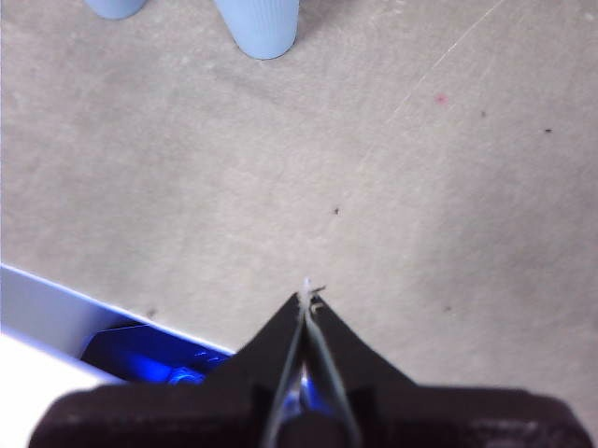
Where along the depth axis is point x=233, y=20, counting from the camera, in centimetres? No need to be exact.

About 32 cm.

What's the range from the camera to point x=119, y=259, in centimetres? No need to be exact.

About 34 cm from the camera.

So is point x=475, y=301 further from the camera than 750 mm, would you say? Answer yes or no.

No

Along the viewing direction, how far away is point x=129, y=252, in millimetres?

340 mm.

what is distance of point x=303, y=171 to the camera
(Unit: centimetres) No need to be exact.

It's 35 cm away.

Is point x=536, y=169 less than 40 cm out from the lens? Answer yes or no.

Yes

